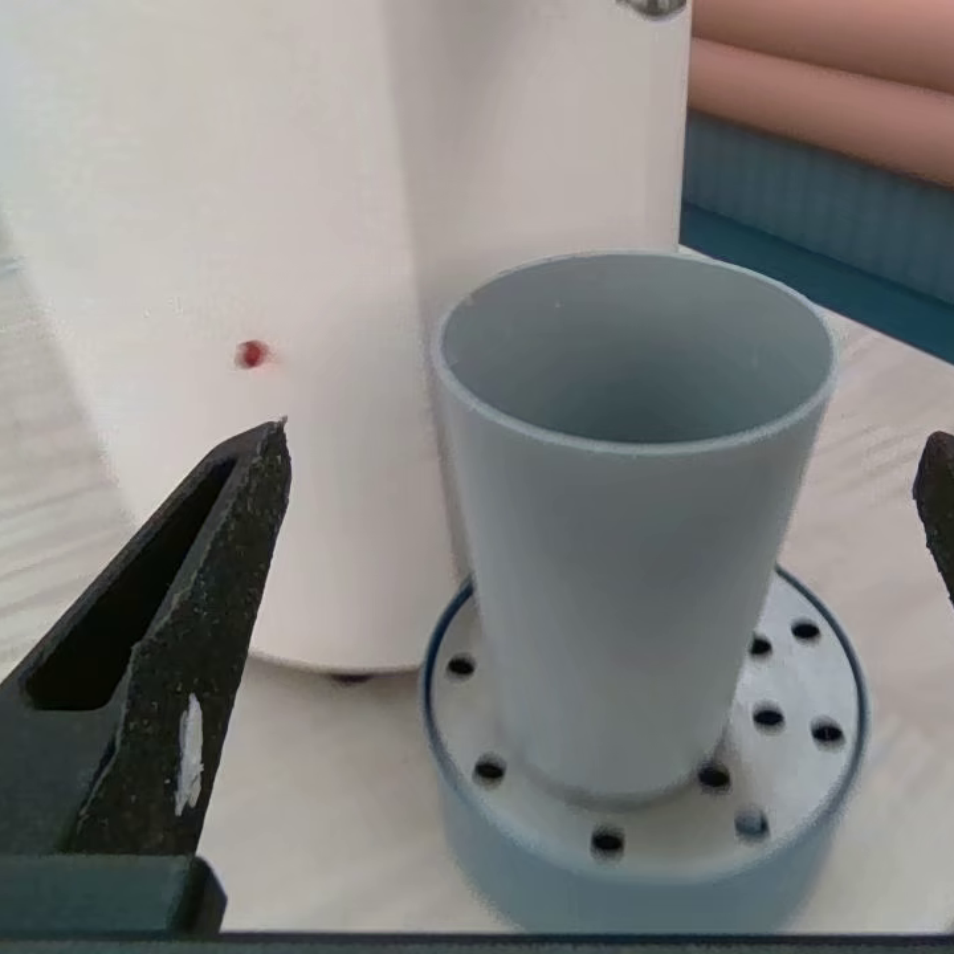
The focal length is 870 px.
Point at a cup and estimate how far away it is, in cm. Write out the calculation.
Pixel: (631, 362)
Opposite edges: (511, 747), (666, 253)
Size in the image = sqrt((666 - 511)^2 + (747 - 253)^2) = 518 px
Physical size: about 13.1 cm
Depth = focal length * physical size / size in the image = 870 * 13.1 / 518 = 22.0 cm
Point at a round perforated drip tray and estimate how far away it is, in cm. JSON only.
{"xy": [689, 863], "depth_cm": 20.8}
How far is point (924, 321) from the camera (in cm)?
107.1
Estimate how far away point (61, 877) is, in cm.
6.2
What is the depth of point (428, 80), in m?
0.190
